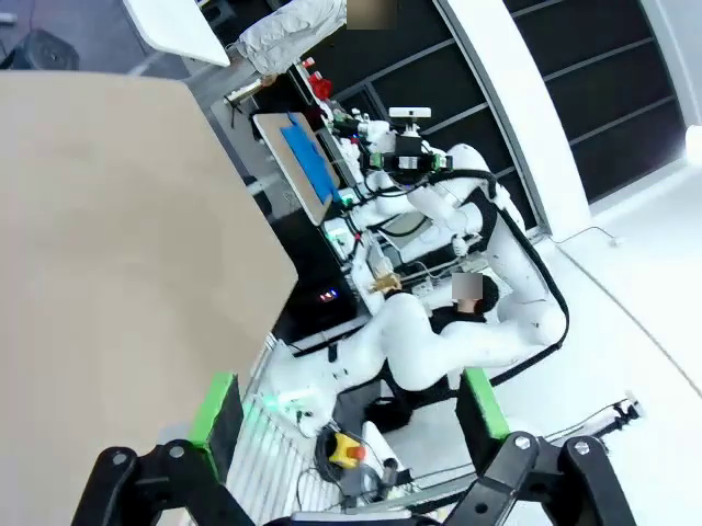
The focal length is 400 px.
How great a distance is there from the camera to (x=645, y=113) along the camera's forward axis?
3.956 meters

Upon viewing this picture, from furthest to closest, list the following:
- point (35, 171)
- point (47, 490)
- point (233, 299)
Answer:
point (233, 299)
point (35, 171)
point (47, 490)

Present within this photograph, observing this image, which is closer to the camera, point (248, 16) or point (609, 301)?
point (609, 301)

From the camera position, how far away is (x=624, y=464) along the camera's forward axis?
6.414 ft

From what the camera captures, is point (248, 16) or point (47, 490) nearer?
point (47, 490)

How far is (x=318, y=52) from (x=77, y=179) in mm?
4511

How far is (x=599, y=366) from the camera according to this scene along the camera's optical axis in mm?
2738

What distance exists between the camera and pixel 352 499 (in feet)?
3.146

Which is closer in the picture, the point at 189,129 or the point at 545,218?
the point at 189,129

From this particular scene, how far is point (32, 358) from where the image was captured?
0.288 metres

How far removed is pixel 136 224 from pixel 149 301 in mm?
123

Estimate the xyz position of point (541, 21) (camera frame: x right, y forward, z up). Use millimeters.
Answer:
(2282, 3670, 2954)

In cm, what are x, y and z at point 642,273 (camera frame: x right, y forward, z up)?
(290.8, 319.4, -3.0)

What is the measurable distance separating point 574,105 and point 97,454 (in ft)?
17.380

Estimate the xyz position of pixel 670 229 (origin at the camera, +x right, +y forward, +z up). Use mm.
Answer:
(3545, 3343, 450)

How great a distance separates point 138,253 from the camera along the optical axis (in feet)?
1.658

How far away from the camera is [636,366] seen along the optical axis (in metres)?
2.487

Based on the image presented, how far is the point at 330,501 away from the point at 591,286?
3674mm

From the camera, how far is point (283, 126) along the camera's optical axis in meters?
2.035

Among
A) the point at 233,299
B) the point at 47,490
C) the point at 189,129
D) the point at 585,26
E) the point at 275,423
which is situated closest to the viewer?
the point at 47,490

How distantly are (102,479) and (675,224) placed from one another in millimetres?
4988

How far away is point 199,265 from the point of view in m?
0.635

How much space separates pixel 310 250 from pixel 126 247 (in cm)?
151.3
